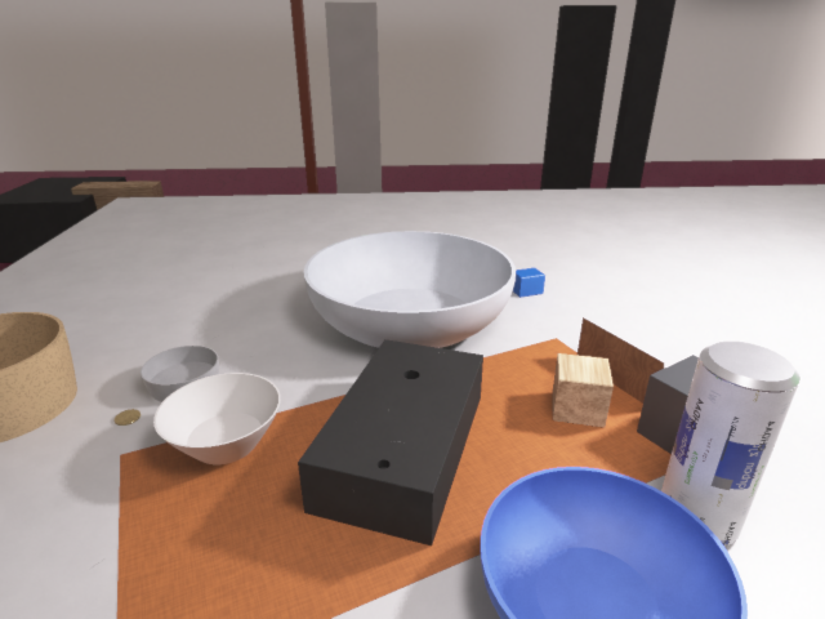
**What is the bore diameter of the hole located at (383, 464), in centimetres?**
~0.9 cm.

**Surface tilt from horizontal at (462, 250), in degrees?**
~79 deg.

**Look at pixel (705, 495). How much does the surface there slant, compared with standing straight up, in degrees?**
~0 deg.

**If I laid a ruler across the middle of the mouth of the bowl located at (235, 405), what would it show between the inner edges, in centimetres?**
~9.5 cm.

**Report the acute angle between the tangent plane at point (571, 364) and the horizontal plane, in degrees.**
~0 deg.

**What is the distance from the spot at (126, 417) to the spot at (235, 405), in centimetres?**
~10.0 cm.

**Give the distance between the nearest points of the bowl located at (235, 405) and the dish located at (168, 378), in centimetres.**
~3.1 cm.

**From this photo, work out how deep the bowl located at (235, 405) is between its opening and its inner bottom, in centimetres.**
~3.0 cm.

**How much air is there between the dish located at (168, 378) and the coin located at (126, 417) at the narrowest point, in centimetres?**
~1.9 cm.

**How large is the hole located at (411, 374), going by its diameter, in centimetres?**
~1.4 cm.

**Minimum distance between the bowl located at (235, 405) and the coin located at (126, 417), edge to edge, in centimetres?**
~5.8 cm.

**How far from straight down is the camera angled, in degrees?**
~63 deg.

